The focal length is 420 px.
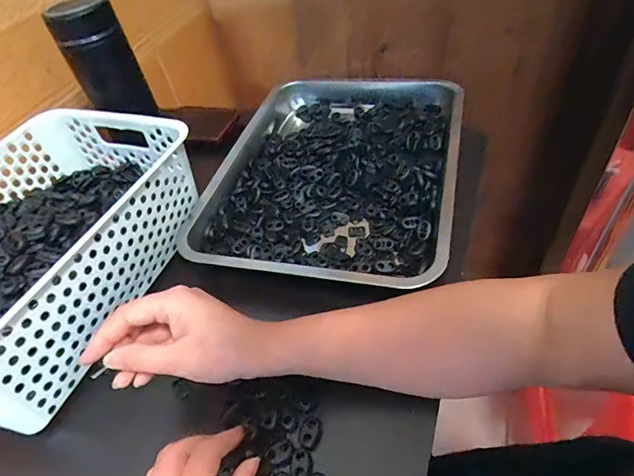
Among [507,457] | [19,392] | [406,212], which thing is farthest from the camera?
[507,457]

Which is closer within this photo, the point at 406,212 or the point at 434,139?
the point at 406,212

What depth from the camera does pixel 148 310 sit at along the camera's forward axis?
0.292 m

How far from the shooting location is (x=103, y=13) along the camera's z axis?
46.9cm

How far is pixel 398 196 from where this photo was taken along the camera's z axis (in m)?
0.448

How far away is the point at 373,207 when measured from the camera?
45.6 centimetres

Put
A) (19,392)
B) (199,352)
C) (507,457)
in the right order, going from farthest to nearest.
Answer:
(507,457)
(19,392)
(199,352)

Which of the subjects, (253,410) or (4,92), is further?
(4,92)

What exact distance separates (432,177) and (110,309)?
0.350 m

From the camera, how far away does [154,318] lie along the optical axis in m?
0.293

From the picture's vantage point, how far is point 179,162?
42.3 centimetres

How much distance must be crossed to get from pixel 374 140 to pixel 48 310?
38.3 centimetres

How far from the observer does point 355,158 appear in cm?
49.7

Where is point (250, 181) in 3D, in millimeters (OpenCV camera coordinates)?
(-80, -68, 500)

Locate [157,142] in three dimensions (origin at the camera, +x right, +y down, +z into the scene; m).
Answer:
(-0.178, -0.107, 0.464)

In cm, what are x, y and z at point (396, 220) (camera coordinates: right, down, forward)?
(8.2, -1.8, 42.8)

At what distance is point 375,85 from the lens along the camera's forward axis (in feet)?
2.093

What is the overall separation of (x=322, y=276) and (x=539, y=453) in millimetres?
356

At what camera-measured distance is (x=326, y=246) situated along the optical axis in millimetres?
430

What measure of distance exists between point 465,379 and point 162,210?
1.035ft

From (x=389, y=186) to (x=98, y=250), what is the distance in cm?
29.3

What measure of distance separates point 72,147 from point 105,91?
81 millimetres

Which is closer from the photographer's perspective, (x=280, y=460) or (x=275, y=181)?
(x=280, y=460)
